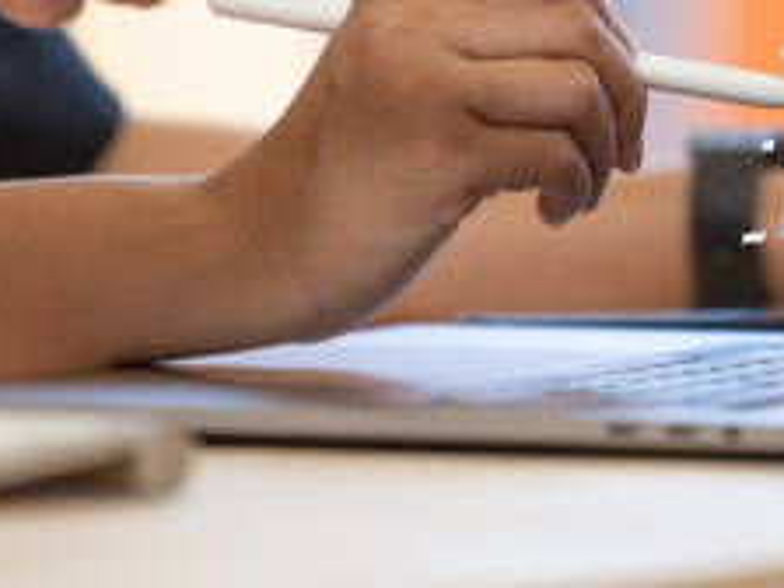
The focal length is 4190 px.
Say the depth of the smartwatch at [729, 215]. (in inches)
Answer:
Relative to the camera, the smartwatch at [729, 215] sits at a depth of 50.1 in.
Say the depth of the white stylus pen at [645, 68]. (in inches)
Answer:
Relative to the camera, the white stylus pen at [645, 68] sits at a depth of 41.9 in.
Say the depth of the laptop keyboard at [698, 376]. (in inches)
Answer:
Relative to the camera, the laptop keyboard at [698, 376] sits at a depth of 39.1 in.
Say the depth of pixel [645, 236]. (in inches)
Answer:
Relative to the camera, pixel [645, 236] sits at a depth of 50.7 in.
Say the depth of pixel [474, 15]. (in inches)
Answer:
Relative to the camera, pixel [474, 15] sits at a depth of 40.8 in.
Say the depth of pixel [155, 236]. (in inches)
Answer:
Relative to the camera, pixel [155, 236] sits at a depth of 41.8 in.
